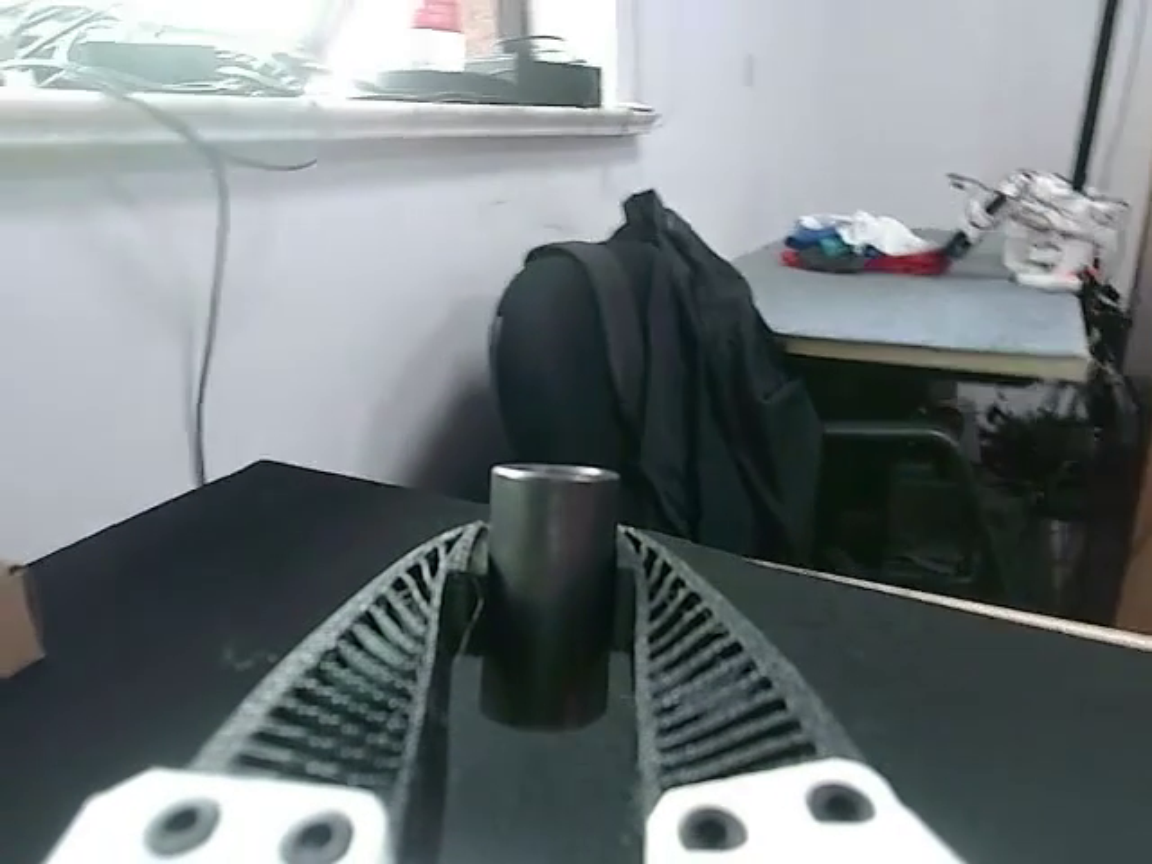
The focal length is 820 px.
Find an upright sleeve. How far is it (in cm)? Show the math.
Location: (549, 611)
Edges: (540, 727), (555, 465)
Size in pixels = sqrt((555 - 540)^2 + (727 - 465)^2) = 262 px
Physical size ≈ 3.9 cm
Distance = focal length * physical size / size in pixels = 820 * 3.9 / 262 = 12.2 cm
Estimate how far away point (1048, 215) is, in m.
1.177
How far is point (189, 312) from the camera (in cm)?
56.9
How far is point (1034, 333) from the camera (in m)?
0.910
